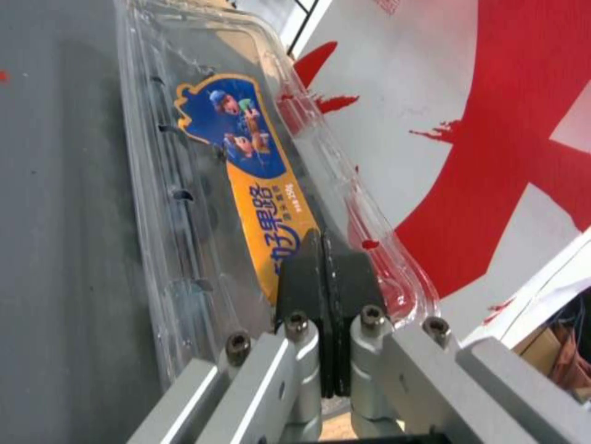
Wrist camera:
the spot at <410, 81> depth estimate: 0.227 m
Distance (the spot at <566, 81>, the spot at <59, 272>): 0.249 m
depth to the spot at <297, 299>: 0.110 m
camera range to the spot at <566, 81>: 0.163 m
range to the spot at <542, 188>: 0.167 m
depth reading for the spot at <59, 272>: 0.101 m
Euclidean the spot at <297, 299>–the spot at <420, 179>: 0.145 m
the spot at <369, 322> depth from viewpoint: 0.094 m
